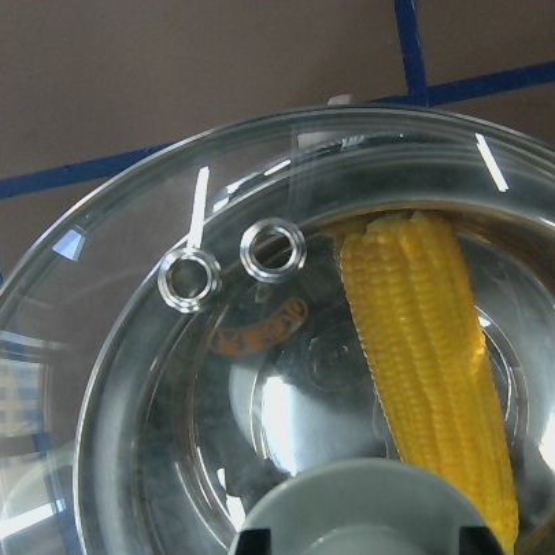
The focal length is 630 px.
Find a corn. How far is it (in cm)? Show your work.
Location: (403, 267)
Endpoints: (383, 405), (491, 374)
Apparent span = √((491 - 383)² + (405 - 374)²) = 112 px
Physical span ≈ 4.7 cm
Distance = focal length × physical span / apparent span = 630 × 4.7 / 112 = 26.4 cm
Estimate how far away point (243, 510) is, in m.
0.282
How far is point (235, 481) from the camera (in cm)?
28.3
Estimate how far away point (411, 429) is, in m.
0.266
